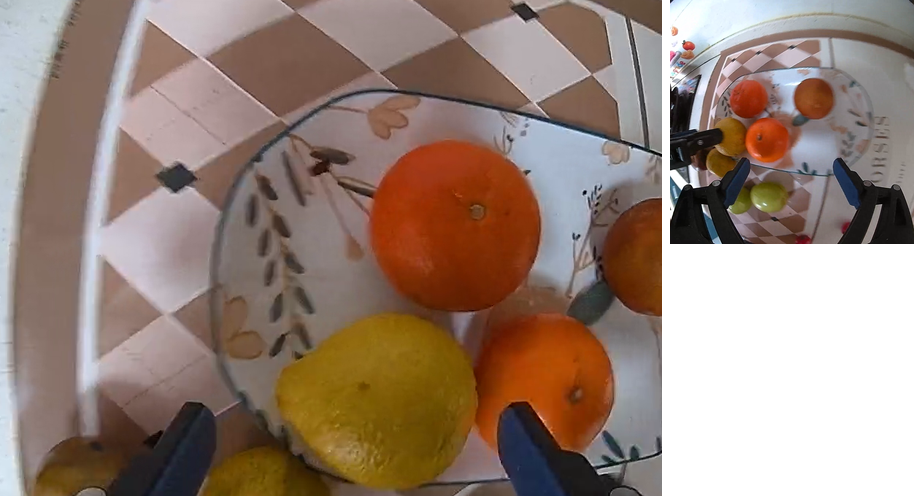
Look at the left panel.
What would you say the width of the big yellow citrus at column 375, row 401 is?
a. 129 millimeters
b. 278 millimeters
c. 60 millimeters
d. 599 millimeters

c

